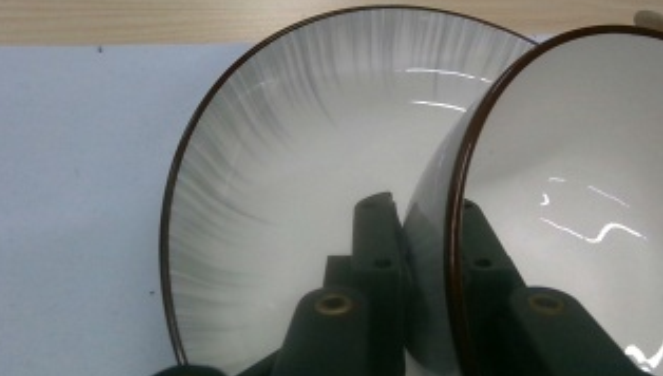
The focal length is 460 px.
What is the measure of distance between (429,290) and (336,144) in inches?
3.69

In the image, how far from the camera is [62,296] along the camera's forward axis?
126 millimetres

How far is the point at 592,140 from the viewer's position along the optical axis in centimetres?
12.2

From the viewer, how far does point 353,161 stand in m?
0.162

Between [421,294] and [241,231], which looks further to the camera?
[241,231]

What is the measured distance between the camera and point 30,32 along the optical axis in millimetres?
195

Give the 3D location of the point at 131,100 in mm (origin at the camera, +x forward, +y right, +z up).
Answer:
(161, -67, 29)

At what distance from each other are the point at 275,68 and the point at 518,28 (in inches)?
7.53

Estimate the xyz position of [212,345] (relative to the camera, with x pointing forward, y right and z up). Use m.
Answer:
(0.107, -0.027, -0.036)

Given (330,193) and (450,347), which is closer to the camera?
(450,347)

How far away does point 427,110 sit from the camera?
0.181 meters

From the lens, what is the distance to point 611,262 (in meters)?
0.140

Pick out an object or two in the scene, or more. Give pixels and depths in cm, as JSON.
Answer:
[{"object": "plate", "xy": [281, 180], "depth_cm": 14.6}, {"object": "bowl", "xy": [638, 212], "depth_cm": 13.2}]

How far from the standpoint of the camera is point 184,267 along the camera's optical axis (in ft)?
0.361

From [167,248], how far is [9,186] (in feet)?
0.210

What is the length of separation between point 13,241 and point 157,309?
0.042m

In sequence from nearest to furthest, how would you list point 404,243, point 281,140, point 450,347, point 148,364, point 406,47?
1. point 450,347
2. point 404,243
3. point 148,364
4. point 281,140
5. point 406,47

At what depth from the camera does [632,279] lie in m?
0.136
